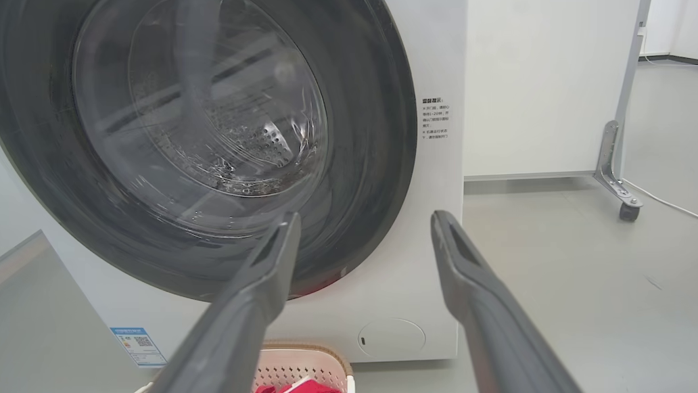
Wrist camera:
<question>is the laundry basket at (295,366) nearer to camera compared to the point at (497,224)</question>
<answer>Yes.</answer>
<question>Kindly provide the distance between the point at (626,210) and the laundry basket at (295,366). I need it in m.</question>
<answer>0.954 meters.</answer>
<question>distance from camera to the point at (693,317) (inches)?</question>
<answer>21.8 inches.</answer>
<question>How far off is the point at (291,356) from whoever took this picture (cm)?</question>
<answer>50.0 centimeters.</answer>
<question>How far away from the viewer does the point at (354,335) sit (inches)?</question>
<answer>21.9 inches.</answer>
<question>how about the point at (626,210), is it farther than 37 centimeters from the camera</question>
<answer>Yes.</answer>
